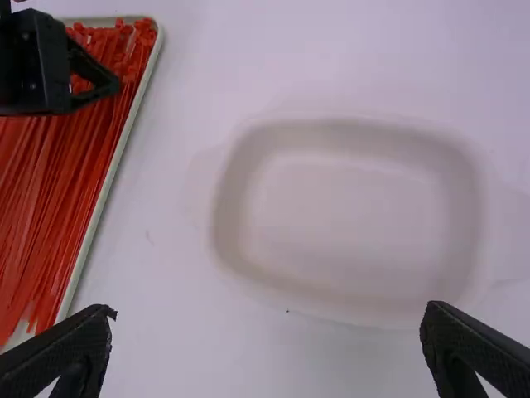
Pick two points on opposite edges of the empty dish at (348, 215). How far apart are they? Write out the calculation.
Real span ≈ 18.2 cm
Edges: (214, 199), (479, 230)
Span in the image = √((479 − 214)² + (230 − 199)²) = 267 px
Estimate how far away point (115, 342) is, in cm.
27.4
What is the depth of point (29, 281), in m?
0.30
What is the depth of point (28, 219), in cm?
31.7
